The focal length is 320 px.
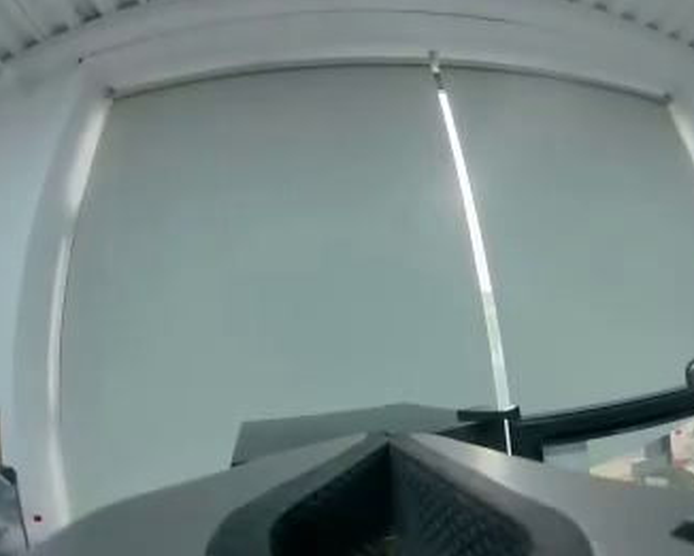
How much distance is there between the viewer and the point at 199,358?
47.32 inches

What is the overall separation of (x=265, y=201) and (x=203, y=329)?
0.594 m

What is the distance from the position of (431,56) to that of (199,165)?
139.3cm

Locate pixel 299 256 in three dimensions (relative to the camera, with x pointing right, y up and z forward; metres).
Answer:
(-0.196, 0.086, 1.304)

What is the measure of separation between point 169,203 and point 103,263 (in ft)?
1.357

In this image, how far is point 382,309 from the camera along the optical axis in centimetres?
123.9

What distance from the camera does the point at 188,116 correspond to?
5.007ft

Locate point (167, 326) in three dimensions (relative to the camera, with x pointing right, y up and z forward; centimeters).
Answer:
(-73.7, -19.9, 123.7)

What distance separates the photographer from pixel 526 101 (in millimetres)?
1547

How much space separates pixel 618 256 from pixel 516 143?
2.606 feet

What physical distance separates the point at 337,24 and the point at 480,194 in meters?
1.191

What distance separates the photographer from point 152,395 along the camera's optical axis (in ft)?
3.817

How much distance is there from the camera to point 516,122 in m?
1.498

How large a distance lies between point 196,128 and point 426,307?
1.427 metres

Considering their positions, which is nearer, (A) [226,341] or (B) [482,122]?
(A) [226,341]

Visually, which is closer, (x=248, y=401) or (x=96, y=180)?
(x=248, y=401)

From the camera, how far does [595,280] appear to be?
1253 millimetres

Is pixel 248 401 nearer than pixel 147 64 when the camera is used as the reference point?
Yes

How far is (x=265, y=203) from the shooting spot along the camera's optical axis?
1372 mm

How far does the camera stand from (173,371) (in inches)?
46.82

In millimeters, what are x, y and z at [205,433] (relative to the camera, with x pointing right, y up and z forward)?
(-549, -590, 1125)
